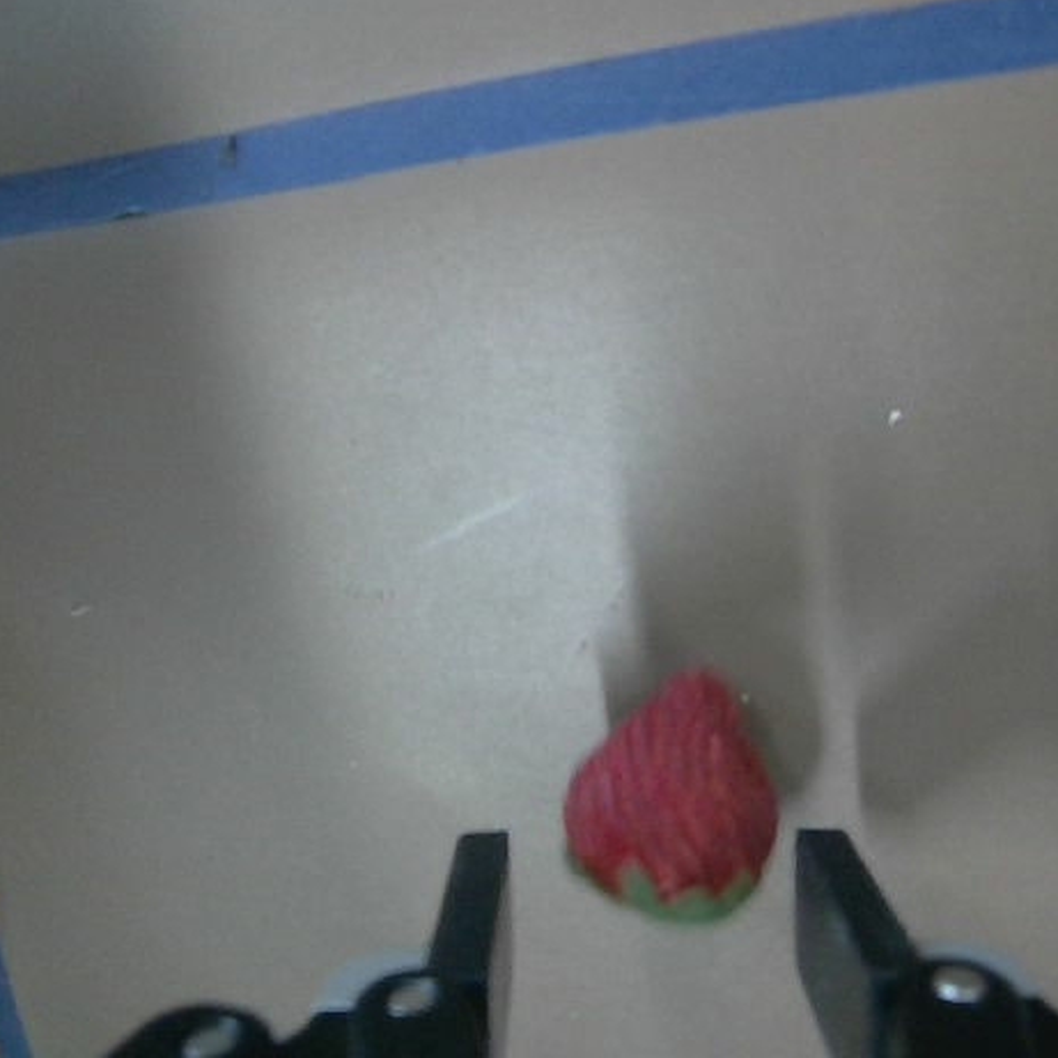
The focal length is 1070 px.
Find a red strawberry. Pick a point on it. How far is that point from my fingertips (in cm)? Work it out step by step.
Where the fingertips would meet: at (650, 895), depth ≈ 16.0 cm
Red strawberry: at (671, 804), depth ≈ 14.7 cm
Forward = object depth - fingertip depth = 14.7 - 16.0 = -1.3 cm
Right of the fingertips ≈ 0.2 cm
Down from the fingertips ≈ -1.7 cm
Straight-line distance = √(forward² + right² + down²) = √((-1.3)² + 0.2² + (-1.7)²) = 2.1 cm
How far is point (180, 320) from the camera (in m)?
0.177
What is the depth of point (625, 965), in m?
0.186
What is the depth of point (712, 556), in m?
0.162
